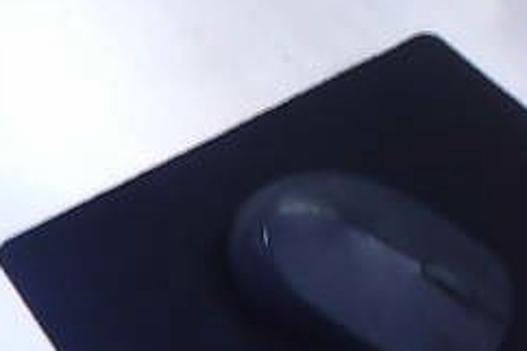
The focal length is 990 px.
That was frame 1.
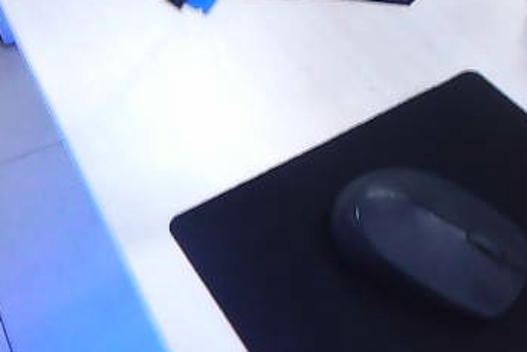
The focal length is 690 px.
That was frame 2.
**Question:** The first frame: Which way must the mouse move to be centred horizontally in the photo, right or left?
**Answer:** Left

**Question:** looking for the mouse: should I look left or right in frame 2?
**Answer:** Right

